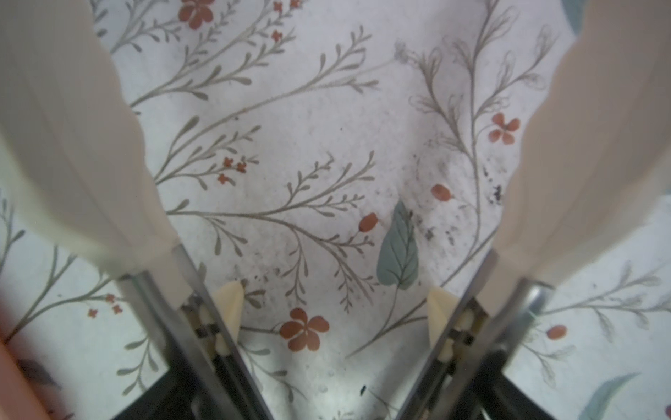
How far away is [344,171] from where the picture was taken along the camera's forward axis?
0.309 ft

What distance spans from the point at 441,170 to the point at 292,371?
98mm

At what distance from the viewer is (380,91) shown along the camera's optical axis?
9.2 cm

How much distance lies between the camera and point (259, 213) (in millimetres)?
96

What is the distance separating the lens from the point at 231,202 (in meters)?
0.096

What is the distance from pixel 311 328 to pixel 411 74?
0.103m

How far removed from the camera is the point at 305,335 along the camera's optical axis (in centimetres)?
9.9

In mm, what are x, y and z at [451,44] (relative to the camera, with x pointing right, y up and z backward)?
(44, 60, -90)

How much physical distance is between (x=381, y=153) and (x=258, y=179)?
0.050 meters

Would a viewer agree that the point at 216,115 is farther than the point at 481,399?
Yes

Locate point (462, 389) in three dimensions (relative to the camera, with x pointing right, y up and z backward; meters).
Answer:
(0.035, -0.046, -0.067)

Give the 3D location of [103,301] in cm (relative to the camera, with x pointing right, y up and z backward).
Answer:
(-9.7, -3.6, -9.9)

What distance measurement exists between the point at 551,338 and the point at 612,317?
2.5 cm

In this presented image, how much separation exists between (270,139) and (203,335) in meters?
0.068

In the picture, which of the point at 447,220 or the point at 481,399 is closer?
the point at 481,399

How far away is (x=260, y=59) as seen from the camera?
9.1 cm

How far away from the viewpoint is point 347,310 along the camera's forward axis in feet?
0.323

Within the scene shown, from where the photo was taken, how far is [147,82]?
93 millimetres

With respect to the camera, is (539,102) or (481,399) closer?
(481,399)

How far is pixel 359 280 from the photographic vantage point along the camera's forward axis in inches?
3.83

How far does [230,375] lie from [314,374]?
34 millimetres
